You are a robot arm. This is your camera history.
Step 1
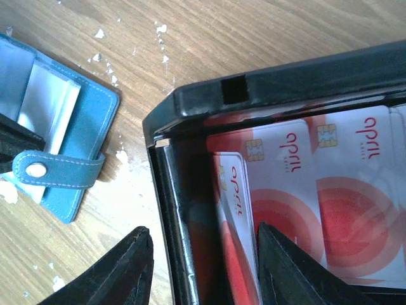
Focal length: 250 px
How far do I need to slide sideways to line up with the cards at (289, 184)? Looks like 4.1cm to the right.
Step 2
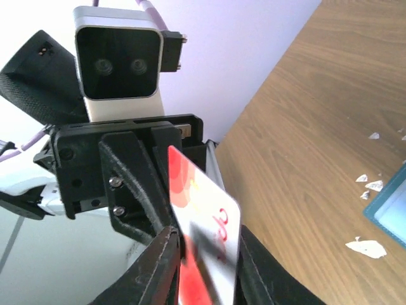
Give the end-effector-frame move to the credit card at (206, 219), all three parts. Go 0.0cm to the right, 1.6cm up and 0.8cm back.
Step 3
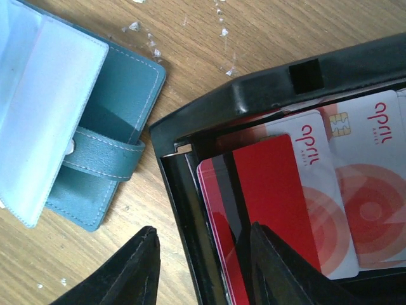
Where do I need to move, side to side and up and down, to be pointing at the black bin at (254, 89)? The move is 1.1cm to the right and 6.0cm up.
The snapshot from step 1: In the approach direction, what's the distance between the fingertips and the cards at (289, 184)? 3.0cm along the approach axis.
